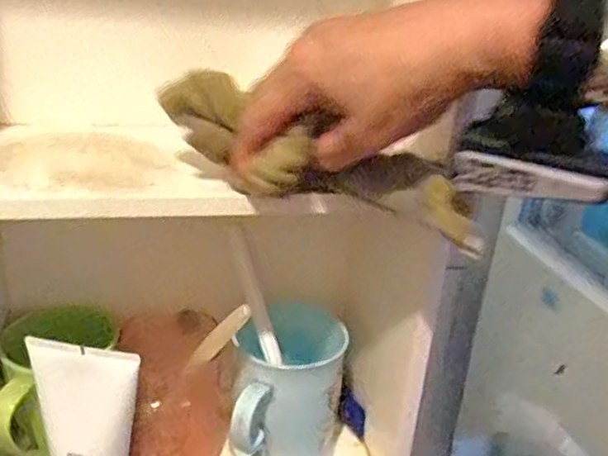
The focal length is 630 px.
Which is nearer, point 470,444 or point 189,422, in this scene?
point 189,422

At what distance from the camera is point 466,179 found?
0.291m

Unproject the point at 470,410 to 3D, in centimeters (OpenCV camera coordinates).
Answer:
(32.7, 36.0, 122.8)

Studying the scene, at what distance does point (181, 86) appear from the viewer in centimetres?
34.1

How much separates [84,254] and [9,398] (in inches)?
4.73

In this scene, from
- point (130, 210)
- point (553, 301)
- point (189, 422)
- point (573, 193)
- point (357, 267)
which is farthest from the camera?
point (553, 301)

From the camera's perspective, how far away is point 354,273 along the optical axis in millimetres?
551

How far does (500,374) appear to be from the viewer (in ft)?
4.060

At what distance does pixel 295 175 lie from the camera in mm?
318

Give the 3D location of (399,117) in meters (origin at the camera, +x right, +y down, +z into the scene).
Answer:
(0.043, -0.050, 0.283)

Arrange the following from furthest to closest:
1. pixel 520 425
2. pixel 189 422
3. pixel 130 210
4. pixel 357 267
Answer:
pixel 520 425
pixel 357 267
pixel 189 422
pixel 130 210

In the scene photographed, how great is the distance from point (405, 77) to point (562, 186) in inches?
3.25

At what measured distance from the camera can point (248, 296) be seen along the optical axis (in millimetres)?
482

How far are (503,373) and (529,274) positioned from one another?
0.380 m

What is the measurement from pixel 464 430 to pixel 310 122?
1.065 m

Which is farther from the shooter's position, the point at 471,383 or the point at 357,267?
the point at 471,383

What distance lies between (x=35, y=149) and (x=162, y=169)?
0.084 metres

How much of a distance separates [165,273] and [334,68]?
0.883ft

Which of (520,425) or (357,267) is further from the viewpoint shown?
(520,425)

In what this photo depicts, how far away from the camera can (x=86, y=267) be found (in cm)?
48.8

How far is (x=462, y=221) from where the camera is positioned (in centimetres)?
31.3

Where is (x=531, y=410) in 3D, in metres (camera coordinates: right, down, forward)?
(0.450, 0.362, 1.236)

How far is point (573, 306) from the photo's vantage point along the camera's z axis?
1454 millimetres
